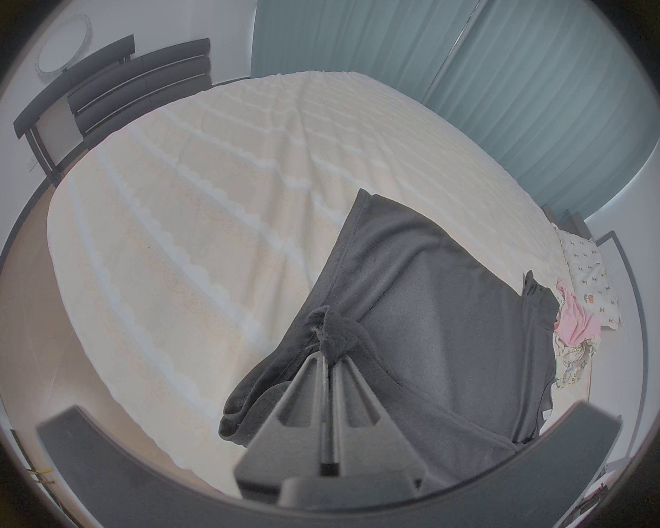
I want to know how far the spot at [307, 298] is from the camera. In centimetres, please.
16.1

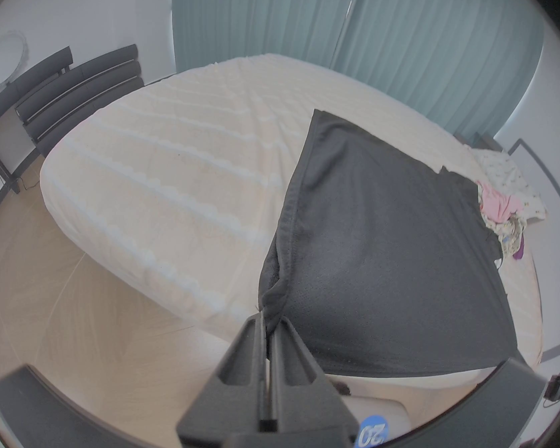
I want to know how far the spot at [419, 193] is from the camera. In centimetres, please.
27.9

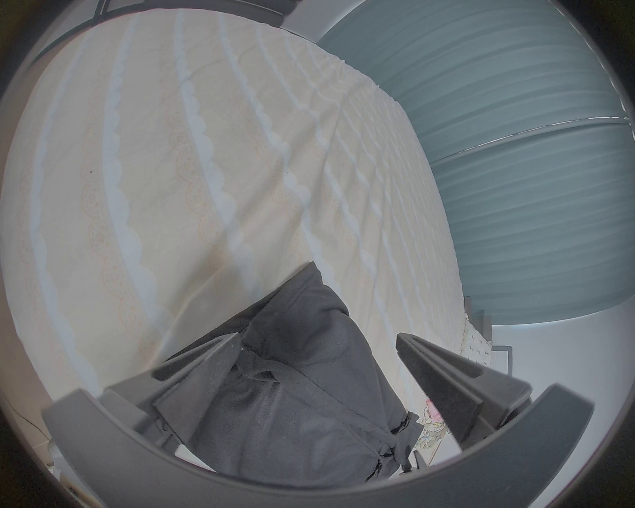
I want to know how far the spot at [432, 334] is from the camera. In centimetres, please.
42.5

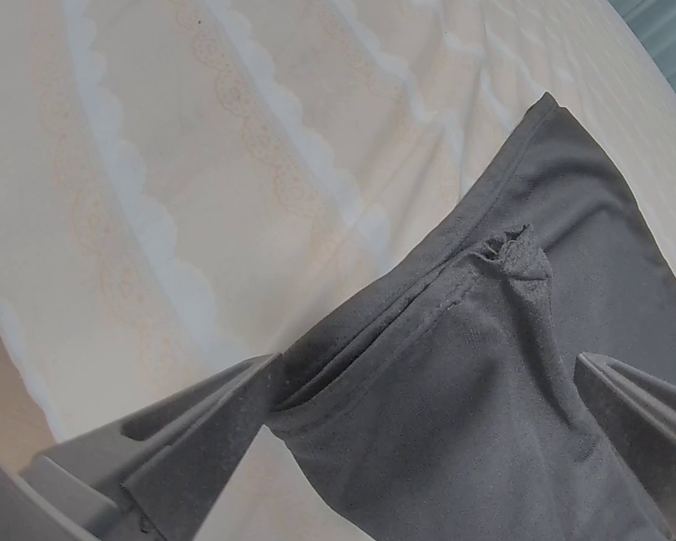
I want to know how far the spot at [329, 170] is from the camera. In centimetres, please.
14.4

